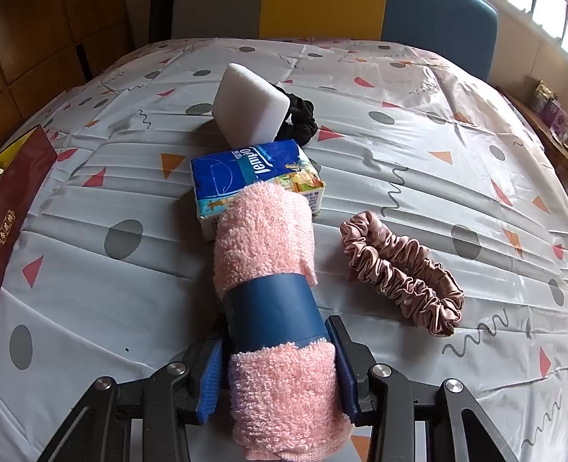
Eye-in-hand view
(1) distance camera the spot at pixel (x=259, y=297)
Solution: Depth: 9.0 cm.
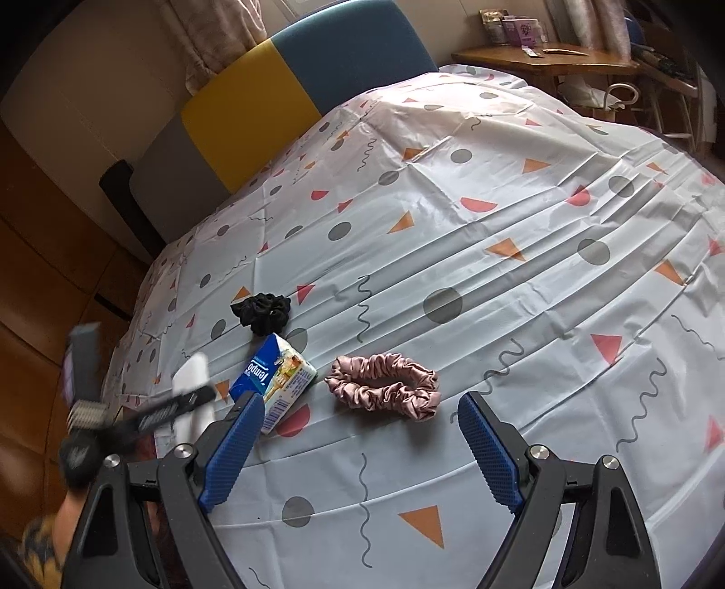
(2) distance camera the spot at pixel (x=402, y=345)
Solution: Depth: 20.5 cm.
